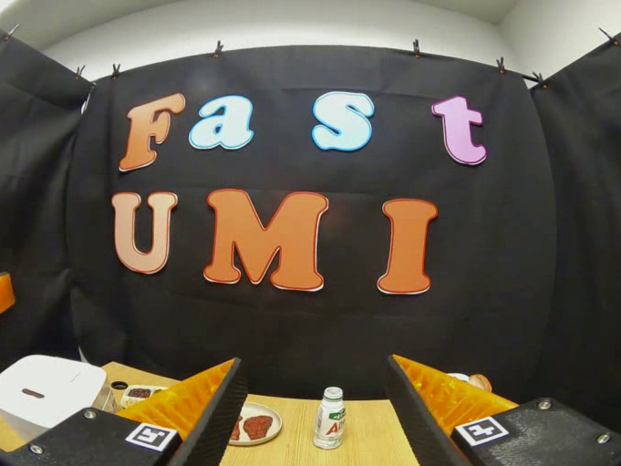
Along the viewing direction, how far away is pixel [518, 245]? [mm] 749 millimetres.
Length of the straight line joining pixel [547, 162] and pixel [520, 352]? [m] Estimated: 0.74 metres.
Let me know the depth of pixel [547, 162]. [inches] 30 inches from the camera.
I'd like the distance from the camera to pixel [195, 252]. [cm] I'd say 84 centimetres.
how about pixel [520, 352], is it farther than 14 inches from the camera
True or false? True.
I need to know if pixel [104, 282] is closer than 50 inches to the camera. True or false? True.
